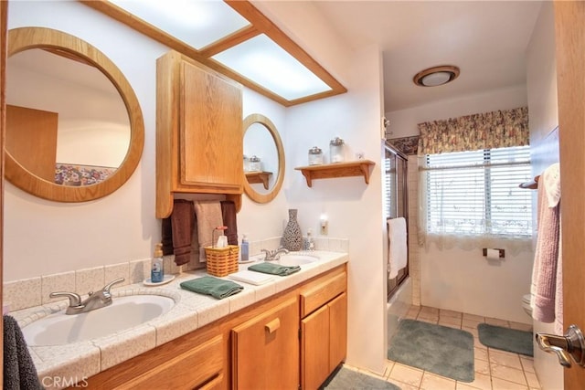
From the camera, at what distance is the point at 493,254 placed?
2.83 metres

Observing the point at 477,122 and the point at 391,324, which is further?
the point at 477,122

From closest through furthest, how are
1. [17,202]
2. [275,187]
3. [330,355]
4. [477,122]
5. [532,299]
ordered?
[17,202] < [532,299] < [330,355] < [275,187] < [477,122]

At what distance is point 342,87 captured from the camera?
210 cm

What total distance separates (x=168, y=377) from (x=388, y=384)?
5.29 feet

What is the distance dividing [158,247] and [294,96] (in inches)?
64.8

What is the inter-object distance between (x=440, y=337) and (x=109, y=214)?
2872mm

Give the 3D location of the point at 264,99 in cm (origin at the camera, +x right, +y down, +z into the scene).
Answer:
(-24, -82, 228)

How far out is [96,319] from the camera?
3.59ft

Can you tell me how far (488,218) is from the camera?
2.88 metres

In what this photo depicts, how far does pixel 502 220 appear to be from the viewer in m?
2.81

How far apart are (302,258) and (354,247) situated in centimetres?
43

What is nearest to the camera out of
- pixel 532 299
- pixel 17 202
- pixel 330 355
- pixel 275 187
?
pixel 17 202

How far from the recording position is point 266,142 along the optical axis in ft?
7.63

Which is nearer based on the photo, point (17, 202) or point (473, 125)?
point (17, 202)

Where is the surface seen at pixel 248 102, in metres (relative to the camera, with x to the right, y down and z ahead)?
(-0.35, -0.73, 2.12)

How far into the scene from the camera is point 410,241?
3.29 meters

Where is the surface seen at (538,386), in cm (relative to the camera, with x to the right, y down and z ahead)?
(172, 134, 187)

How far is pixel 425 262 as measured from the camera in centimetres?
326

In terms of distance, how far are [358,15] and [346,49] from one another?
344 mm

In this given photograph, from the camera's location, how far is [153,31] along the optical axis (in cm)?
143

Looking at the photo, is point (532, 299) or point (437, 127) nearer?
point (532, 299)

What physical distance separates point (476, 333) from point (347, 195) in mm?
1932
